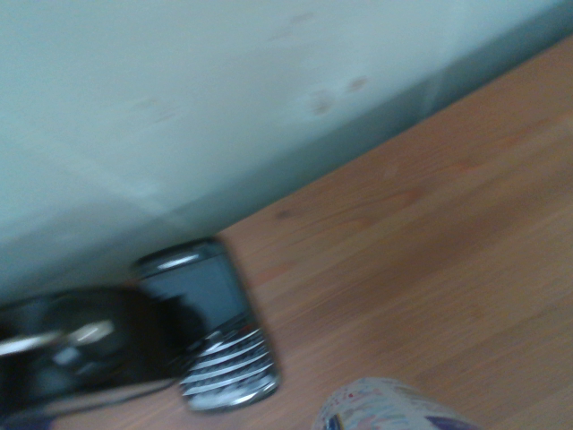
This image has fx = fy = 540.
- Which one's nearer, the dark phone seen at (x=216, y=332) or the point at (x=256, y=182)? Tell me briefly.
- The dark phone seen at (x=216, y=332).
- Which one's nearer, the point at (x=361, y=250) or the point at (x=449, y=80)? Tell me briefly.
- The point at (x=361, y=250).
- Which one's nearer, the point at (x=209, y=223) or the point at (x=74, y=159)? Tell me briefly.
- The point at (x=74, y=159).
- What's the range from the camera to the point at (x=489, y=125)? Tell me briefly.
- The depth is 0.392 m.
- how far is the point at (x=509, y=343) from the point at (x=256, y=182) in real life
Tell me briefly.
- It's about 0.233 m.
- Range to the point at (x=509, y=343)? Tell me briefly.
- Roughly 0.350 m from the viewpoint.
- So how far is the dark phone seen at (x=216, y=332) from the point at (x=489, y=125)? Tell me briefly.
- Somewhere around 0.241 m.
